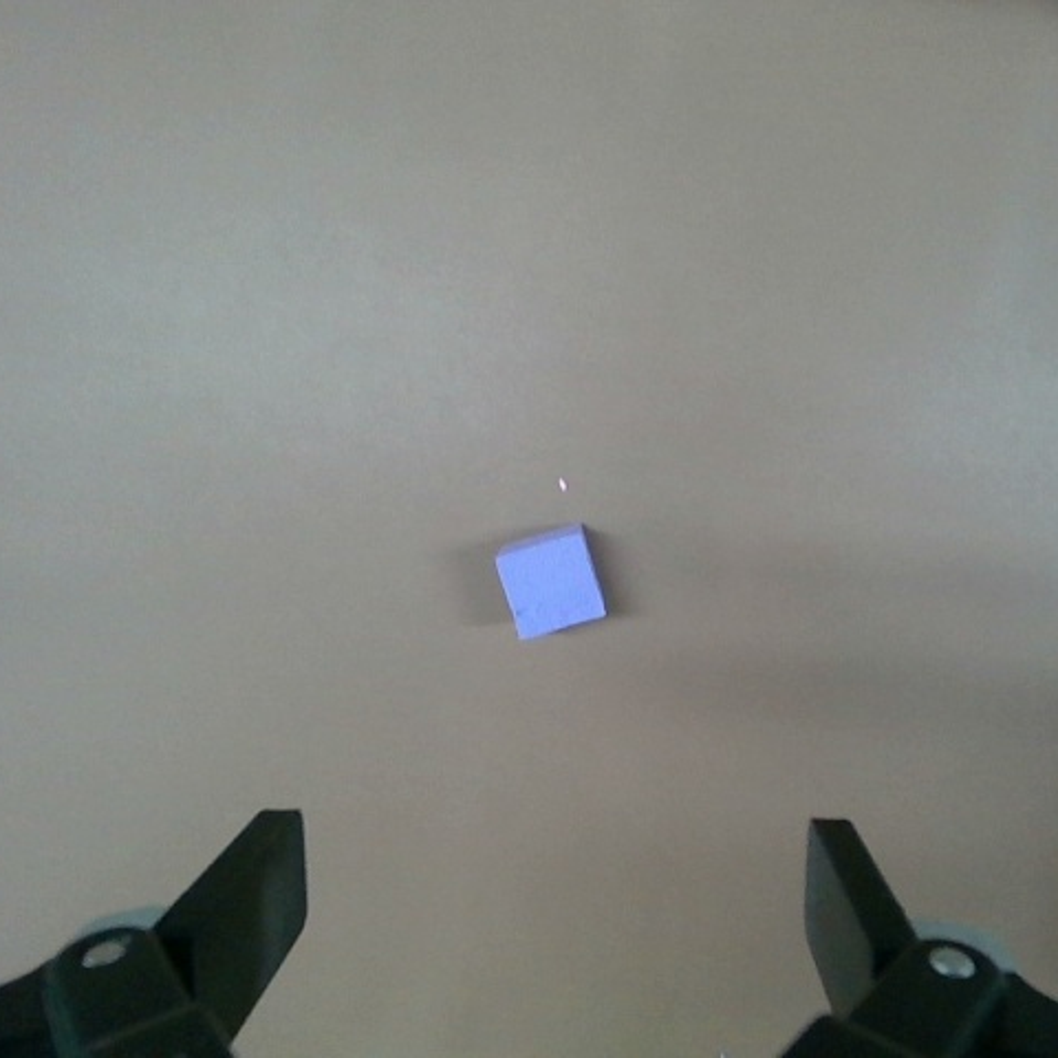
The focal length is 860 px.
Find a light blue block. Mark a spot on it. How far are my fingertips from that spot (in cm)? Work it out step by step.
Where the fingertips would meet: pixel (557, 861), depth ≈ 16.4 cm
Light blue block: pixel (547, 571), depth ≈ 57.9 cm
Forward = object depth - fingertip depth = 57.9 - 16.4 = 41.5 cm
Right of the fingertips ≈ -3.2 cm
Down from the fingertips ≈ -4.0 cm
Total distance = √(forward² + right² + down²) = √(41.5² + (-3.2)² + (-4.0)²) = 41.8 cm
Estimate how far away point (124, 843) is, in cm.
64.7
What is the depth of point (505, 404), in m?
0.62
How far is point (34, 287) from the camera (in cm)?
59.9
